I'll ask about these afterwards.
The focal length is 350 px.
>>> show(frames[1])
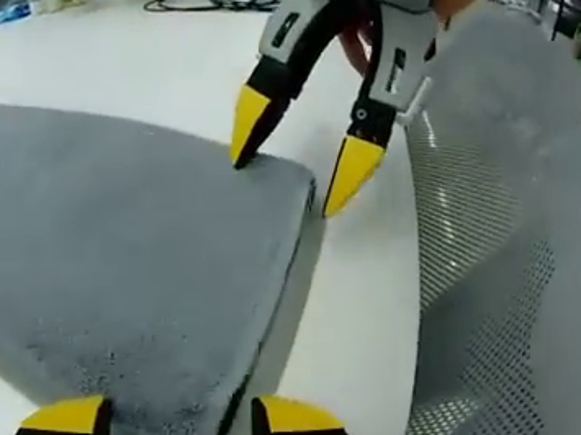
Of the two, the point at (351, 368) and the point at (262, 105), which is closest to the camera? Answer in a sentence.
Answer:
Comparing the point at (351, 368) and the point at (262, 105), the smaller distance from the camera belongs to the point at (351, 368).
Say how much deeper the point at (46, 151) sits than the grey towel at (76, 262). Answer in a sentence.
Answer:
In this image, the point at (46, 151) is behind the grey towel at (76, 262) by roughly 4.7 cm.
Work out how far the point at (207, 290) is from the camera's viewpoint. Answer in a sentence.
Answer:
The depth of the point at (207, 290) is 15.7 cm.
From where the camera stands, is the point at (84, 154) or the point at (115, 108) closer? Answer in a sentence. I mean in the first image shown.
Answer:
Between the point at (84, 154) and the point at (115, 108), the one closer to the camera is the point at (84, 154).
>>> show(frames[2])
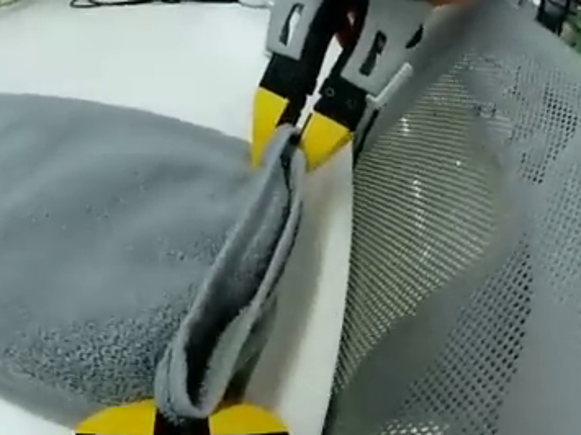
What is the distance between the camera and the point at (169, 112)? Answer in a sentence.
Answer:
The point at (169, 112) sits 24.7 cm from the camera.
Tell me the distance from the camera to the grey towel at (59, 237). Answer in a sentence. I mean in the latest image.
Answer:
In camera coordinates, the grey towel at (59, 237) has a depth of 13.7 cm.
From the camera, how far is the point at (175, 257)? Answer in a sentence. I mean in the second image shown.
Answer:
The camera sees the point at (175, 257) at a depth of 14.7 cm.
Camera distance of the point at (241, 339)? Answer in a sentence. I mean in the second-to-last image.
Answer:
The depth at the point at (241, 339) is 14.4 cm.
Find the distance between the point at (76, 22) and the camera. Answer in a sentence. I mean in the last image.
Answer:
The z-distance from the camera to the point at (76, 22) is 38.0 cm.
